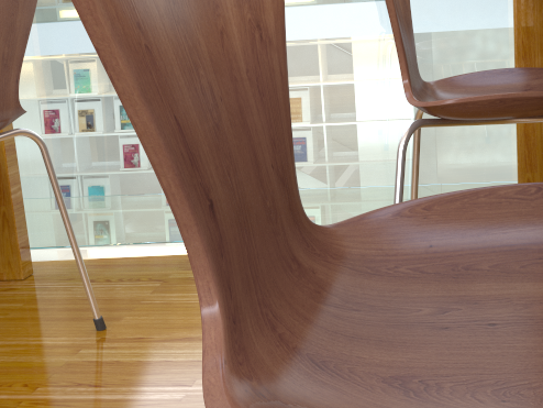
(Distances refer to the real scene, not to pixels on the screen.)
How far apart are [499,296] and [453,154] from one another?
1.53 m

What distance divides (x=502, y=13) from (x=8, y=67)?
100 centimetres

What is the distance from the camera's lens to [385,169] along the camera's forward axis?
2.06 m

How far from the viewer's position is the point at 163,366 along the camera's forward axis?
151 centimetres

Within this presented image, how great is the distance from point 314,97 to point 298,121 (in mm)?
62

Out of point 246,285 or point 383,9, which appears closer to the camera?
point 246,285

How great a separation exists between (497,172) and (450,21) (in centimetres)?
33

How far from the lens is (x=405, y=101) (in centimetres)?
202

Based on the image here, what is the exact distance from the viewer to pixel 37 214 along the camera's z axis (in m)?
2.19

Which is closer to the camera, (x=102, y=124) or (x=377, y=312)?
(x=377, y=312)

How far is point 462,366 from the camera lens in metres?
0.43

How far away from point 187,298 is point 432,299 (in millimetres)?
1349

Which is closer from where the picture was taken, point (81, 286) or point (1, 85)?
point (1, 85)

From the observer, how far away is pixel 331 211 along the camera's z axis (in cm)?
209

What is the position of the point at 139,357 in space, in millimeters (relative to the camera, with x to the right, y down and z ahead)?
(-208, 243, 1555)

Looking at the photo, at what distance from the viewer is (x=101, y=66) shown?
2096 mm

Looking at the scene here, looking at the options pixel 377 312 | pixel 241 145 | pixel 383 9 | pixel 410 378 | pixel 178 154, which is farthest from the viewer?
pixel 383 9

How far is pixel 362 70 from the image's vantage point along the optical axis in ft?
6.64

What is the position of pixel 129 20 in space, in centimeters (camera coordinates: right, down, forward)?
(-5, -6, 35)

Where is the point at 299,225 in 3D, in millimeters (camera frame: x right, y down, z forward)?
(16, 12, 550)

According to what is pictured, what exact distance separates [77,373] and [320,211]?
2.46 ft

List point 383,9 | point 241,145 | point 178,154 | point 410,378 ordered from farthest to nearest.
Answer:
point 383,9, point 241,145, point 410,378, point 178,154

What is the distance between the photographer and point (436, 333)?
0.48 meters
